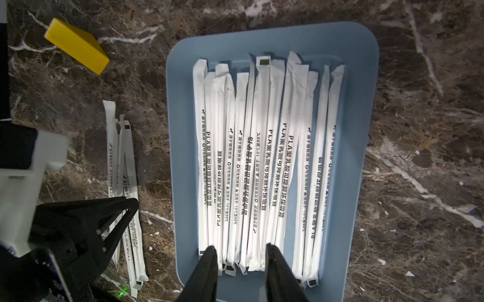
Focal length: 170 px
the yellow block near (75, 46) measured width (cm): 3.6
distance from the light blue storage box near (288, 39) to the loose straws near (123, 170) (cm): 26.7
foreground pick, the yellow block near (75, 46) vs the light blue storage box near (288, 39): light blue storage box
